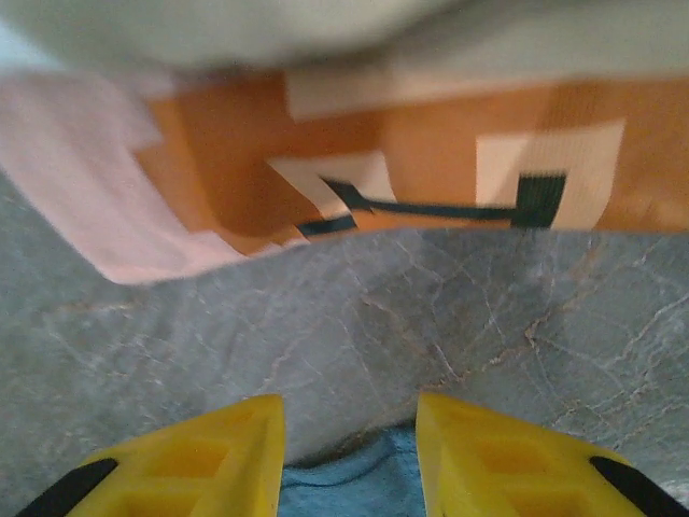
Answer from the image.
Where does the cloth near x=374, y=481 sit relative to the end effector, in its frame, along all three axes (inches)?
right by 0.3 / down by 2.0 / forward by 0.8
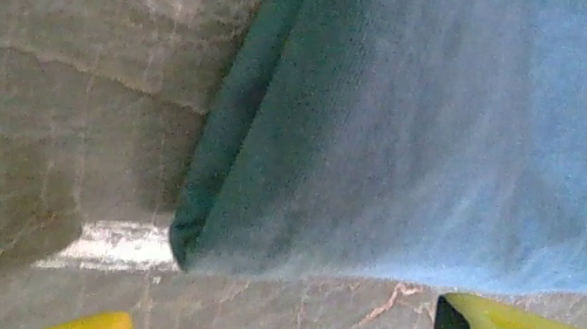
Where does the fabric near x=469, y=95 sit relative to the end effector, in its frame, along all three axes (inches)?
right by 1.7 / up by 0.9 / forward by 2.0
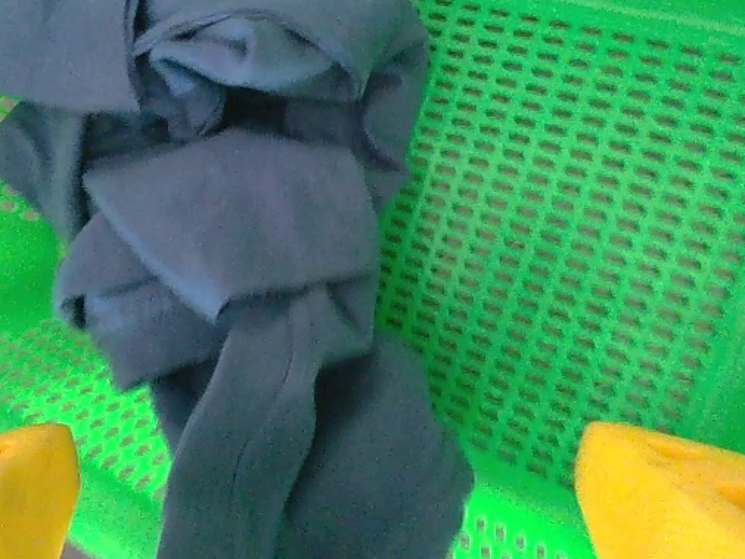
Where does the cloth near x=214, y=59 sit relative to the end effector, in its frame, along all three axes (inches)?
left by 1.3 / up by 1.7 / forward by 4.4
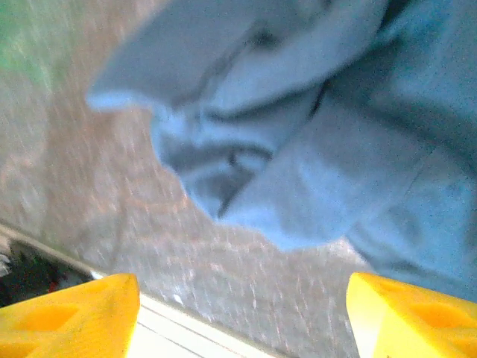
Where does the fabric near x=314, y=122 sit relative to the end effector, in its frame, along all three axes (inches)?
right by 1.6 / up by 1.1 / forward by 3.5
